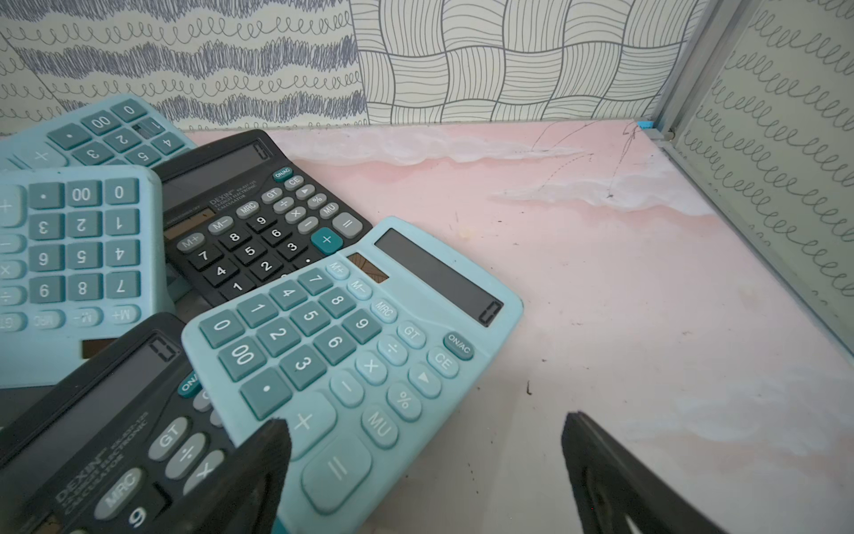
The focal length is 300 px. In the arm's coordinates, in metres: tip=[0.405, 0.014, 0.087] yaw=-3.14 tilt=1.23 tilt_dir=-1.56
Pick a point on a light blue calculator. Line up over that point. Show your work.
Light blue calculator: at (357, 347)
Going straight down, the gripper lands at: (427, 481)
Offset right in the image ≈ -0.036 m
Offset up in the image ≈ 0.047 m
Image right, in the arm's axes = (cos(yaw), sin(yaw)) = (cos(-3.14), sin(-3.14)) = (-1.000, -0.002)
Image up, in the arm's axes = (-sin(yaw), cos(yaw)) = (0.002, -1.000)
Move = offset right * image right + offset up * image up = -0.036 * (-1.000, -0.002) + 0.047 * (0.002, -1.000) = (0.036, -0.047) m
New position = tip + move = (0.405, 0.014) + (0.036, -0.047) = (0.441, -0.033) m
Distance to move = sqrt(0.036^2 + (-0.047)^2) = 0.059 m
Lined up before the move (within 0.02 m)? 0.059 >= 0.02, so no
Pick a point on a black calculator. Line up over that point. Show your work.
Black calculator: at (253, 221)
Going straight down, the gripper lands at: (427, 481)
Offset right in the image ≈ -0.130 m
Offset up in the image ≈ 0.145 m
Image right, in the arm's axes = (cos(yaw), sin(yaw)) = (cos(-3.14), sin(-3.14)) = (-1.000, -0.002)
Image up, in the arm's axes = (-sin(yaw), cos(yaw)) = (0.002, -1.000)
Move = offset right * image right + offset up * image up = -0.130 * (-1.000, -0.002) + 0.145 * (0.002, -1.000) = (0.130, -0.145) m
New position = tip + move = (0.405, 0.014) + (0.130, -0.145) = (0.535, -0.131) m
Distance to move = sqrt(0.130^2 + (-0.145)^2) = 0.195 m
Lined up before the move (within 0.02 m)? 0.195 >= 0.02, so no
